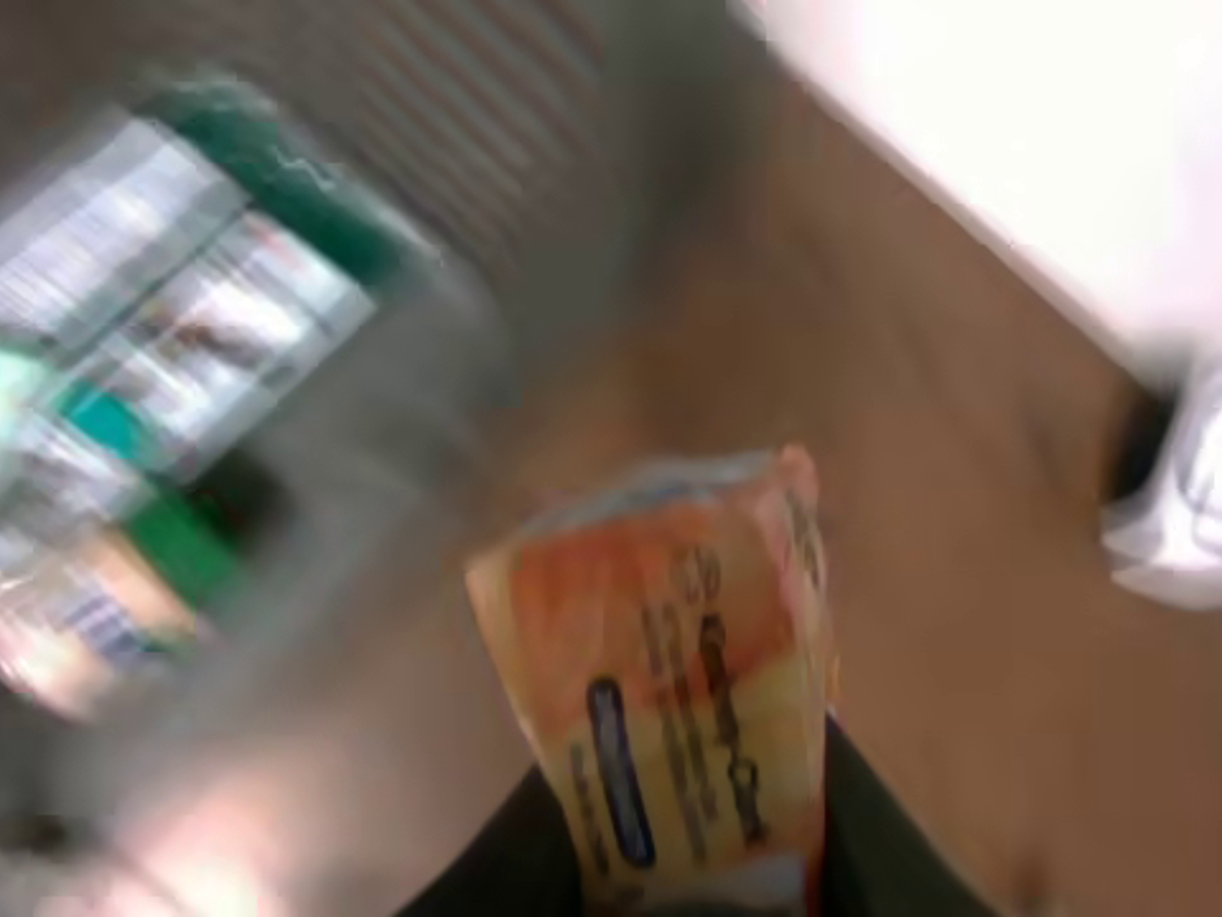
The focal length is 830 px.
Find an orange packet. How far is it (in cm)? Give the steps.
Location: (665, 668)
Edges: (515, 709), (824, 677)
Span in pixels = √((824 - 515)² + (709 - 677)²) = 311 px
Actual span ≈ 2.5 cm
Distance from the camera = focal length × actual span / span in pixels = 830 × 2.5 / 311 = 6.7 cm
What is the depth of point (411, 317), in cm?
43.1
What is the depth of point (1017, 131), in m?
0.509
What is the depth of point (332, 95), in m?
0.444
